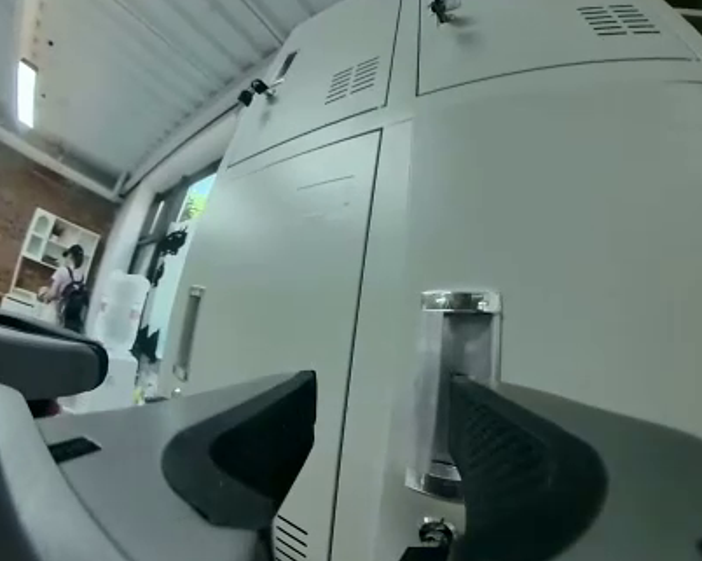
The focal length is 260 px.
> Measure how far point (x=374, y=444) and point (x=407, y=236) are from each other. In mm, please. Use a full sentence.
Taking depth into account, point (x=374, y=444) and point (x=407, y=236) are 128 millimetres apart.
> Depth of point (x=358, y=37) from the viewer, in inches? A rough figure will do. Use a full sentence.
In this image, the depth of point (x=358, y=37) is roughly 11 inches.
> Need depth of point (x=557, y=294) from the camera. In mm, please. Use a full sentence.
The distance from the camera to point (x=557, y=294) is 111 millimetres.
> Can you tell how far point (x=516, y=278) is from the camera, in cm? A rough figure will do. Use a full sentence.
The depth of point (x=516, y=278) is 12 centimetres.
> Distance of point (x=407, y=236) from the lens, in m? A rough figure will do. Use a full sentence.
Relative to the camera, point (x=407, y=236) sits at a depth of 0.17 metres.
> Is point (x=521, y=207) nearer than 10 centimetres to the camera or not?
No.
